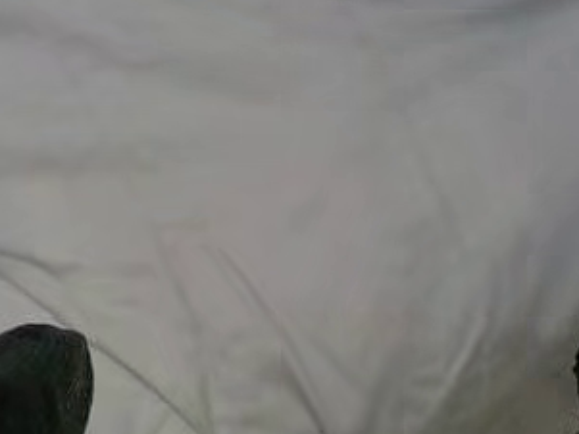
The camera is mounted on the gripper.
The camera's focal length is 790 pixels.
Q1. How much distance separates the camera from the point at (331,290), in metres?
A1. approx. 0.291 m

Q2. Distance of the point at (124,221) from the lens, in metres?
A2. approx. 0.290 m

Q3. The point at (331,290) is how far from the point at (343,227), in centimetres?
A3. approx. 2.5 cm

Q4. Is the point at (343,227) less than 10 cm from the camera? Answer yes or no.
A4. no

